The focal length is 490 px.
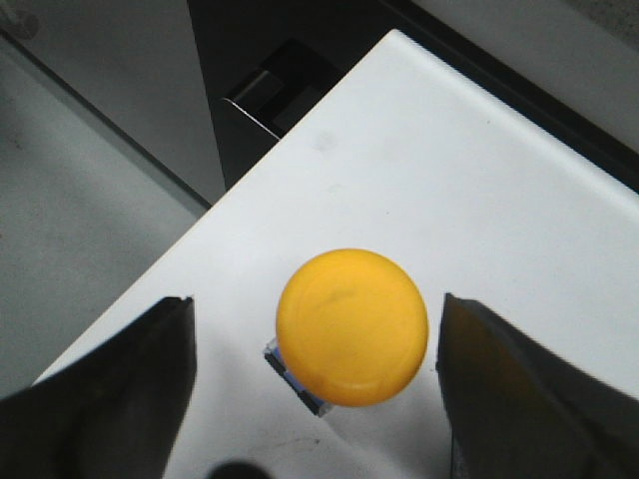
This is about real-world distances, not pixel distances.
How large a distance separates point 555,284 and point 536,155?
6.1 cm

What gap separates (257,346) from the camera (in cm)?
18.5

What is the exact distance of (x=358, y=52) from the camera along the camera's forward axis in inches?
11.57

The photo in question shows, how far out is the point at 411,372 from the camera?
11.8cm

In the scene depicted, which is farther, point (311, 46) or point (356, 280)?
point (311, 46)

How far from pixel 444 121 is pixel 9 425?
20.4 centimetres

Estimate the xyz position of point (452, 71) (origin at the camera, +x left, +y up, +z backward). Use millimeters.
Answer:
(-65, 71, -240)

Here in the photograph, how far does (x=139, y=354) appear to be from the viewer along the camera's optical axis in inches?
3.45

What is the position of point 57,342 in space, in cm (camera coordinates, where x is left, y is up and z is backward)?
(46.4, -22.1, -87.1)

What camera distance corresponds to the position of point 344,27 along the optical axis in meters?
0.285

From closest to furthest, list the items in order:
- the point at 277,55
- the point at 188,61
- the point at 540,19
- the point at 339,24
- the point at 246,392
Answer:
the point at 246,392 → the point at 540,19 → the point at 339,24 → the point at 277,55 → the point at 188,61

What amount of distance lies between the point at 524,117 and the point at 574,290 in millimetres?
84

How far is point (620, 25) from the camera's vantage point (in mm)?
179

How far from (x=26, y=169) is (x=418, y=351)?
1.060 meters

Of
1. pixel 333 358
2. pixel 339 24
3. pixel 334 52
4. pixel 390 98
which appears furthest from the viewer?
pixel 334 52

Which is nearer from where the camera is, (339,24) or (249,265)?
(249,265)

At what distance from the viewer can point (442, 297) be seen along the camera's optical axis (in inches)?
7.78

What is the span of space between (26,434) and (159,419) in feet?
0.110

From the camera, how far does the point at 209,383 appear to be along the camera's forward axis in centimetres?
17.8

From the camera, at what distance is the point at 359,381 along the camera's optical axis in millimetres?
114

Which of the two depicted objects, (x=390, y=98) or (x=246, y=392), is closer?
(x=246, y=392)

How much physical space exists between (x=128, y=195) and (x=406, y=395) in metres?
0.904

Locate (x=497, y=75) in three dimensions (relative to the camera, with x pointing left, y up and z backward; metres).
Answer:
(-0.086, 0.069, -0.238)
